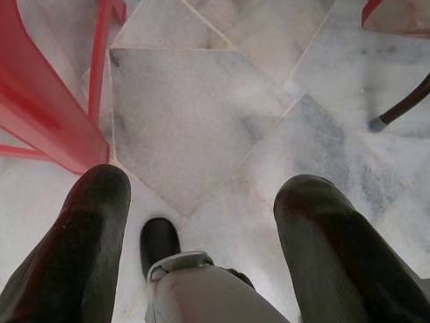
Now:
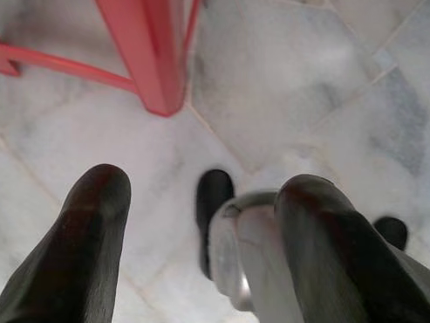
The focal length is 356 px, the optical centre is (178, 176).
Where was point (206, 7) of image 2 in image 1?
[117, 66]
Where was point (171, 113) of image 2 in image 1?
hidden
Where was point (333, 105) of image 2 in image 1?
[255, 138]
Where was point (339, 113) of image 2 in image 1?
[262, 144]
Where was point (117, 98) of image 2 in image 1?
[43, 165]
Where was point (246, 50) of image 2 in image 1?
[162, 99]
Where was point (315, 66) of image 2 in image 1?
[230, 105]
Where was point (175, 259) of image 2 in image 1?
[126, 317]
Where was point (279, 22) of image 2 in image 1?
[189, 69]
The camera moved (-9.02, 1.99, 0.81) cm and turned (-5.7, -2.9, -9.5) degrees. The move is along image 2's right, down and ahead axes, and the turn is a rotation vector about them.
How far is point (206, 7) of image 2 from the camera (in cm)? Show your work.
Match in image 1: (117, 66)
Lens distortion: small
Without the rotation = (117, 66) rotated by (5.7, 2.9, 9.5) degrees = (156, 19)
Shift in x = 156 - 206 = -50 px
Pixels from centre = 156 - 178 = -22 px
Depth = (focal length * move right - pixels from centre * move ahead) / shift = (356 * (-9.02) - (-22) * 0.81) / (-50) = (-3211.12 - (-17.82)) / (-50) = -3193.3 / (-50) = 63.9 cm
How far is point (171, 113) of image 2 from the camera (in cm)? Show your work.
Match in image 1: hidden, so can't triangulate
Estimated depth: about 63.0 cm
